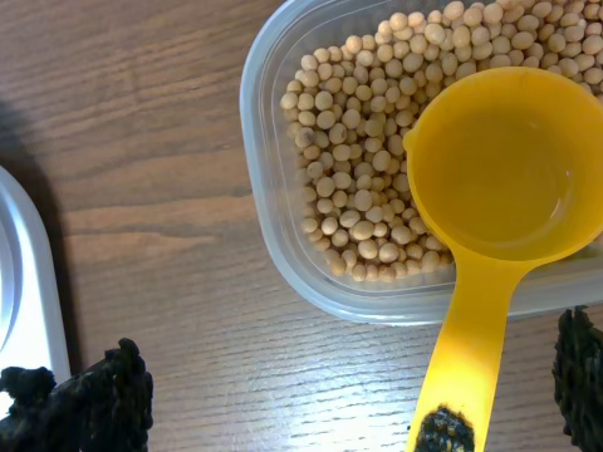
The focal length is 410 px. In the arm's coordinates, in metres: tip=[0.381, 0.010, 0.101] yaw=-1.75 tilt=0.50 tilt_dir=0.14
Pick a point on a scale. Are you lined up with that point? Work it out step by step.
Scale: at (3, 276)
Spot straight below the gripper: (360, 329)
Gap right in the picture ≈ -0.188 m
Gap up in the picture ≈ 0.011 m
Picture right, in the arm's axes = (cos(yaw), sin(yaw)) = (cos(-1.75), sin(-1.75)) = (-0.178, -0.984)
Picture up, in the arm's axes = (-sin(yaw), cos(yaw)) = (0.984, -0.178)
Move = gap right × picture right + gap up × picture up = -0.188 × (-0.178, -0.984) + 0.011 × (0.984, -0.178) = (0.044, 0.183) m
New position = tip + move = (0.381, 0.010) + (0.044, 0.183) = (0.425, 0.193) m
Length of the move = √(0.044² + 0.183²) = 0.188 m
Lined up (within 0.02 m)? 0.188 ≥ 0.02, so no
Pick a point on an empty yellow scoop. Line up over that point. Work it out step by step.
Empty yellow scoop: at (511, 176)
Spot straight below the gripper: (360, 329)
Gap right in the picture ≈ 0.052 m
Gap up in the picture ≈ 0.054 m
Picture right, in the arm's axes = (cos(yaw), sin(yaw)) = (cos(-1.75), sin(-1.75)) = (-0.178, -0.984)
Picture up, in the arm's axes = (-sin(yaw), cos(yaw)) = (0.984, -0.178)
Move = gap right × picture right + gap up × picture up = 0.052 × (-0.178, -0.984) + 0.054 × (0.984, -0.178) = (0.044, -0.061) m
New position = tip + move = (0.381, 0.010) + (0.044, -0.061) = (0.425, -0.051) m
Length of the move = √(0.044² + (-0.061)²) = 0.075 m
Lined up before the move (within 0.02 m)? 0.075 ≥ 0.02, so no
